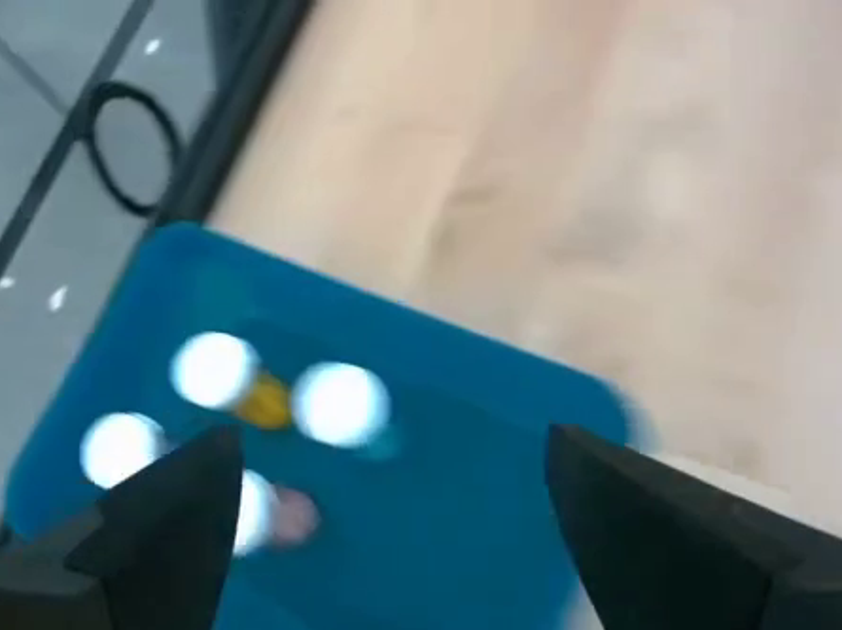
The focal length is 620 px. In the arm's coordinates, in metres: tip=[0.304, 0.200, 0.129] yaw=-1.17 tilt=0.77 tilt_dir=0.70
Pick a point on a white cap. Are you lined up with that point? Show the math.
White cap: at (212, 371)
Going straight down, the gripper lands at: (467, 525)
Gap right in the image: about -0.075 m
Gap up in the image: about 0.045 m
Image right, in the arm's axes = (cos(yaw), sin(yaw)) = (cos(-1.17), sin(-1.17)) = (0.390, -0.921)
Image up, in the arm's axes = (-sin(yaw), cos(yaw)) = (0.921, 0.390)
Move = gap right * image right + gap up * image up = -0.075 * (0.390, -0.921) + 0.045 * (0.921, 0.390) = (0.012, 0.087) m
Target = tip + move = (0.304, 0.200) + (0.012, 0.087) = (0.316, 0.287) m
Distance to move = sqrt(0.012^2 + 0.087^2) = 0.088 m
Lined up (within 0.02 m)? 0.088 >= 0.02, so no
